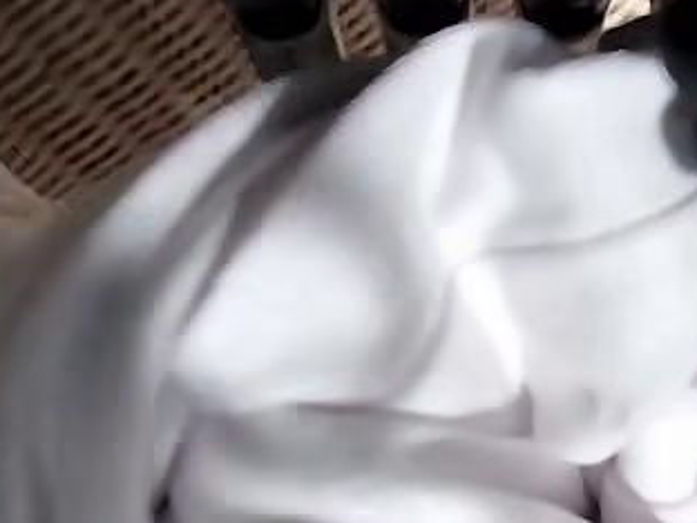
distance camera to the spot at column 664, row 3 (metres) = 0.068
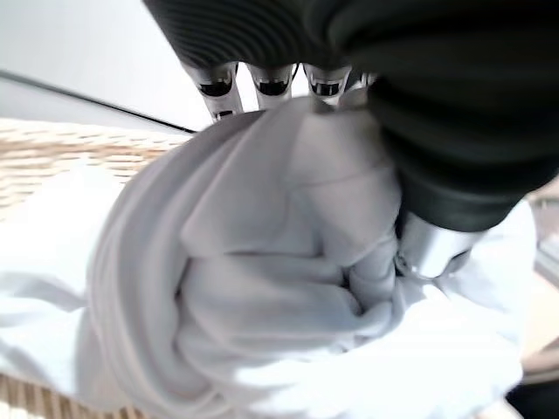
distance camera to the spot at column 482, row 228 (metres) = 0.070
